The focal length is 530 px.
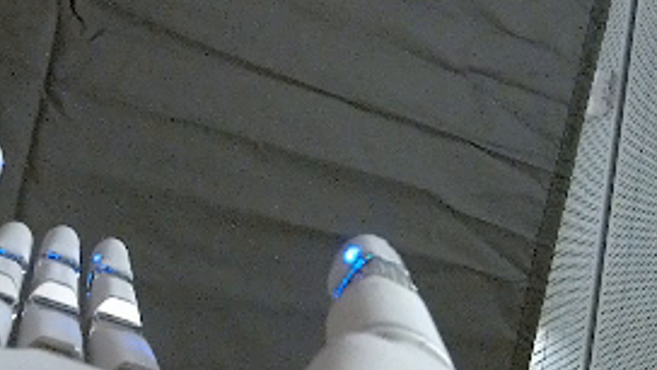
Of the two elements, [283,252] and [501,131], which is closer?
[283,252]

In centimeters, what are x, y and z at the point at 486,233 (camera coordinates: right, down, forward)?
(21.1, 6.7, 88.3)

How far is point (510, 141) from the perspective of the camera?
2.965 ft

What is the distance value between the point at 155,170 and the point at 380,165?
0.319m

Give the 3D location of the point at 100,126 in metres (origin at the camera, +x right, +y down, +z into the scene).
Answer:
(-0.261, -0.065, 0.583)

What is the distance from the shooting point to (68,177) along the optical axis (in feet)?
1.829

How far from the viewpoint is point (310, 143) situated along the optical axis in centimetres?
74.1

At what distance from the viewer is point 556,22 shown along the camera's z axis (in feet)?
3.114

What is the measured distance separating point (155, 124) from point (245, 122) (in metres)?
0.120

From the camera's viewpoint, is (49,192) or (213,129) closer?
(49,192)

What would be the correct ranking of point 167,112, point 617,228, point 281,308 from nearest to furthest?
1. point 167,112
2. point 281,308
3. point 617,228

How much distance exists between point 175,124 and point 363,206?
284 millimetres

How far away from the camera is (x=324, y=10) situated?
0.768m

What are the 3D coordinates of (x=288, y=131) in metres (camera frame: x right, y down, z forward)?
(-0.056, -0.064, 0.725)

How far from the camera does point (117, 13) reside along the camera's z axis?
1.974 ft

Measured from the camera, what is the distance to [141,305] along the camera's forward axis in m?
0.600

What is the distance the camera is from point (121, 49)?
0.603 m

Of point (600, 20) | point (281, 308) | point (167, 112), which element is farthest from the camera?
point (600, 20)

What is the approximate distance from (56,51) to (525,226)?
2.308 ft

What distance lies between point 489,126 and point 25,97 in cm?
64.8

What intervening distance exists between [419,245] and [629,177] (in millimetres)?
1154

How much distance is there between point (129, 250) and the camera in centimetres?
59.6

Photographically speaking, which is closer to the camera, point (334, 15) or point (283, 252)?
point (283, 252)
